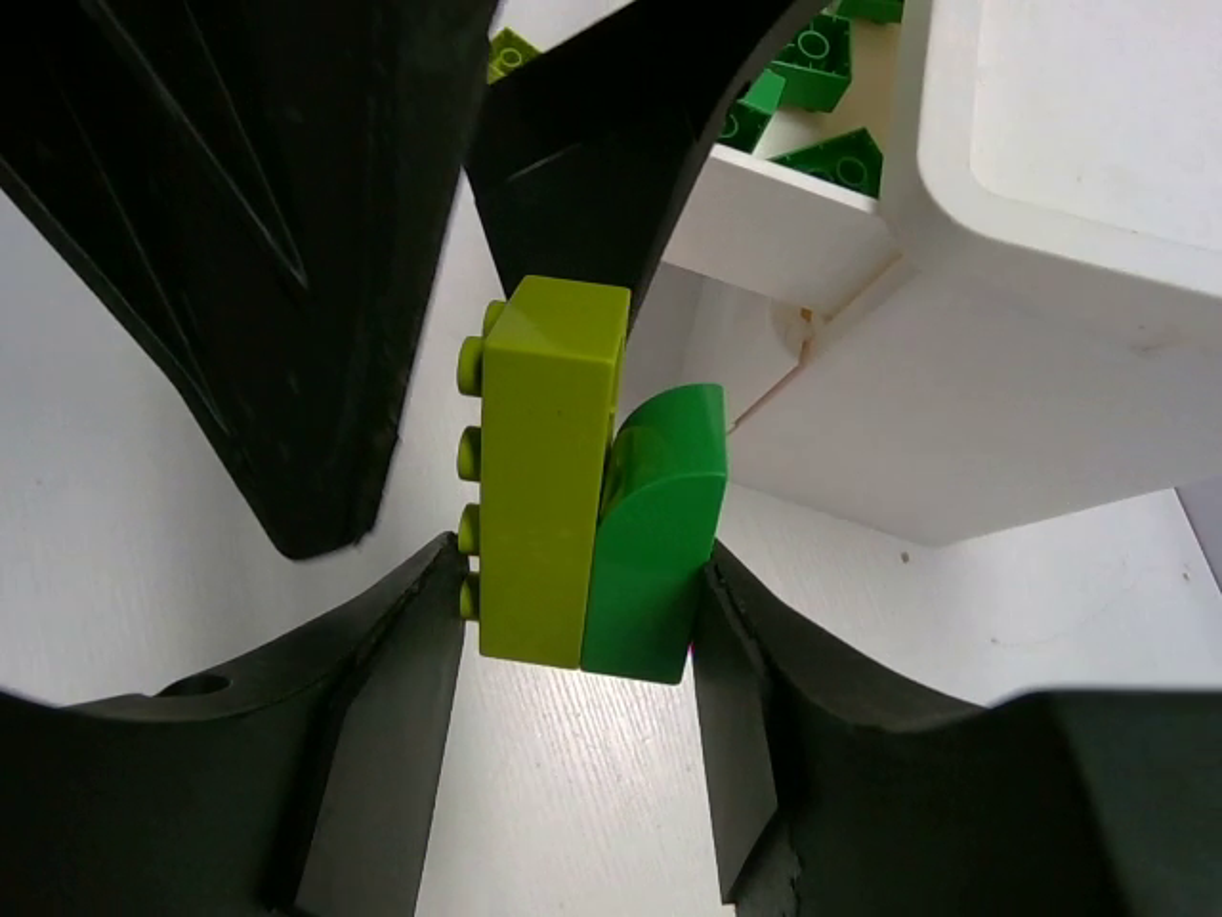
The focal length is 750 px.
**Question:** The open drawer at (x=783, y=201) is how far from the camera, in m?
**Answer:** Somewhere near 0.231m.

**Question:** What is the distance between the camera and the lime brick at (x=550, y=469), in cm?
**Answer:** I'd estimate 11.4cm.

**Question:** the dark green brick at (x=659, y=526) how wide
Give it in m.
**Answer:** I'd estimate 0.018m.

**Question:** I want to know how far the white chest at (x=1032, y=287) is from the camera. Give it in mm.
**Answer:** I'd say 213mm.

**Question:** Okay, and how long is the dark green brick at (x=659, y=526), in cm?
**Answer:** It measures roughly 5.5cm.

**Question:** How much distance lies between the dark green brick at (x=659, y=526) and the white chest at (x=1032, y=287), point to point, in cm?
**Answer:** It comes to 15.8cm.

